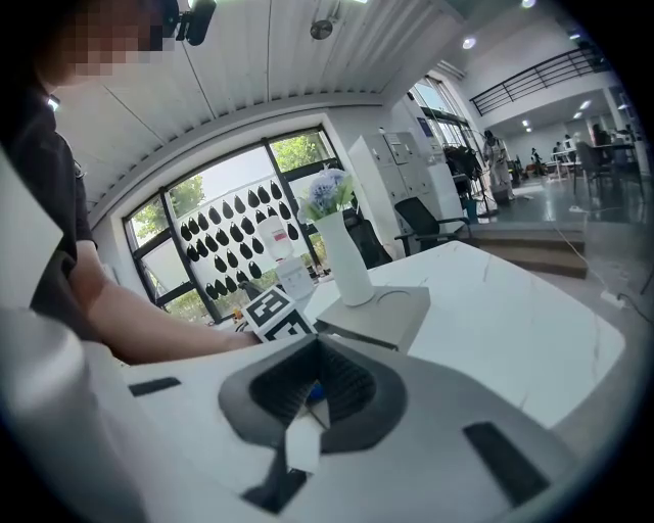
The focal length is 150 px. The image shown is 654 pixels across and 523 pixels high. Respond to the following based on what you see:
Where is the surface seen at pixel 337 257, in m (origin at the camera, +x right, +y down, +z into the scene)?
(0.041, -0.009, 0.367)

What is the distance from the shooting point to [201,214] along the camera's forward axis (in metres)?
1.804

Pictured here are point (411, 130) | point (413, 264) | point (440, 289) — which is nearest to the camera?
point (440, 289)

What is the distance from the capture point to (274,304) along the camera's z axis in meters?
0.207

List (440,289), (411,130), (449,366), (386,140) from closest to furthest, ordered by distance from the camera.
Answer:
(449,366), (440,289), (386,140), (411,130)

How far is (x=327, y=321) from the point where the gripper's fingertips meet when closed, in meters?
0.288

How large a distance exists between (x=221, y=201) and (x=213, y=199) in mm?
131

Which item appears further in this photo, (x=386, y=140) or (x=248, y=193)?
(x=248, y=193)

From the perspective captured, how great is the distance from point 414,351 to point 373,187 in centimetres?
191.7

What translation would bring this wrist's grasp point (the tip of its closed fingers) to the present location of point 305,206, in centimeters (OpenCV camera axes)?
(-2.8, -17.6, 22.7)

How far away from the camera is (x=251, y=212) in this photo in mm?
1981

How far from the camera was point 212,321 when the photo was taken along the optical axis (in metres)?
1.966

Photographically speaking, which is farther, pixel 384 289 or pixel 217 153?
pixel 217 153

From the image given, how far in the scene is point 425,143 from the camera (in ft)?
7.125

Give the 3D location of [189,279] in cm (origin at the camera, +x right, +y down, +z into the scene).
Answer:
(-185.9, 25.3, 180.5)

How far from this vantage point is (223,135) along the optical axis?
57.38 inches

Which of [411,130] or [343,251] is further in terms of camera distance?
[411,130]

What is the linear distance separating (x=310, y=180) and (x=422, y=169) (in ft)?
5.233

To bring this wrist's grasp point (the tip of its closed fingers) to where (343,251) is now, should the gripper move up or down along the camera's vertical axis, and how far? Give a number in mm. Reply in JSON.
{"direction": "up", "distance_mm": 76}

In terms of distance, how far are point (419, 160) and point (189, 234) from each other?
3.336m

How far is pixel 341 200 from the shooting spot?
0.327m

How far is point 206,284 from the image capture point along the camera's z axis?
192.0cm

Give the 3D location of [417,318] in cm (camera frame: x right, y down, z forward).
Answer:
(19.2, 11.3, 26.8)

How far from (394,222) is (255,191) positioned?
6.126ft

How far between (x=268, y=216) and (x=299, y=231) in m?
0.493

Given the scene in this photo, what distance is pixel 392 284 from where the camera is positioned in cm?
49.6

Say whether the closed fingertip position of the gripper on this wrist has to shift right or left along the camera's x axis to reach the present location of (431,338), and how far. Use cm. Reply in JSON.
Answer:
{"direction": "right", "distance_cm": 22.1}
